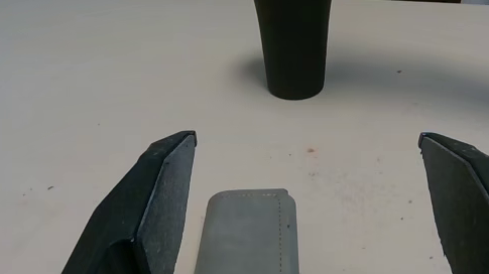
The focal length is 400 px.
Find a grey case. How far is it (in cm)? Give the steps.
Pixel: (248, 239)
Edge pixels: (196, 266), (297, 266)
Apparent size = 297 - 196 = 101 px
Actual size ≈ 5.7 cm
Depth = focal length × actual size / apparent size = 400 × 5.7 / 101 = 22.6 cm
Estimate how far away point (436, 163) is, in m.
0.11
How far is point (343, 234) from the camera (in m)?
0.26
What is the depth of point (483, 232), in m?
0.08
